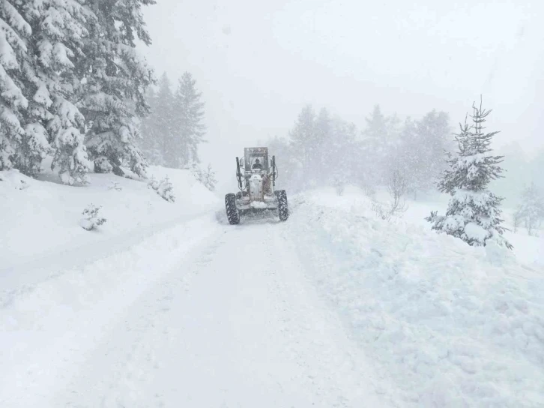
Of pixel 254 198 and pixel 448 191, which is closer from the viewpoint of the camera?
pixel 448 191

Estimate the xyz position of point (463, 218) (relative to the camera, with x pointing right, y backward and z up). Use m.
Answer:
(6.33, -9.51, -0.48)

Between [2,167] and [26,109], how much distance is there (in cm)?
206

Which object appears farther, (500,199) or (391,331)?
(500,199)

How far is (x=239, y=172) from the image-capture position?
42.2 ft

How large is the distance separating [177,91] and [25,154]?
3222cm

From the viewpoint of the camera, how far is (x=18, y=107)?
9.00 metres

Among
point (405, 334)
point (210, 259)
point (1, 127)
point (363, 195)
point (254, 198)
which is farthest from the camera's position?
point (363, 195)

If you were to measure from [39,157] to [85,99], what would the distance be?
3.95 m

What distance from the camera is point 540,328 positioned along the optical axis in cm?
270

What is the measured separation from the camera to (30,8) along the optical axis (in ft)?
29.8

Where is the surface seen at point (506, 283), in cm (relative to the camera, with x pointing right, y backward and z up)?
(279, -343, -95)

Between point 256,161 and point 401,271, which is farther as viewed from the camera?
point 256,161

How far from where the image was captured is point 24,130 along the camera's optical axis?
8.78 m

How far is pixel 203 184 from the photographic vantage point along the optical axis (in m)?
27.9

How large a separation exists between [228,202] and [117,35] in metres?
9.62

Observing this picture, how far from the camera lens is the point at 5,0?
28.2ft

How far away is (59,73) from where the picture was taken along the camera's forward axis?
1141 centimetres

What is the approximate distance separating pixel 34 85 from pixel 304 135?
39.1 m

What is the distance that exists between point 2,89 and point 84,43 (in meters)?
5.08

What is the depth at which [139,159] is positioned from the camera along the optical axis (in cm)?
1373

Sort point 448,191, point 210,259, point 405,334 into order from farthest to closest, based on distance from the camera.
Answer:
point 448,191, point 210,259, point 405,334

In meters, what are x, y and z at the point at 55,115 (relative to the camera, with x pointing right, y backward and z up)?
(-7.59, -10.06, 3.08)
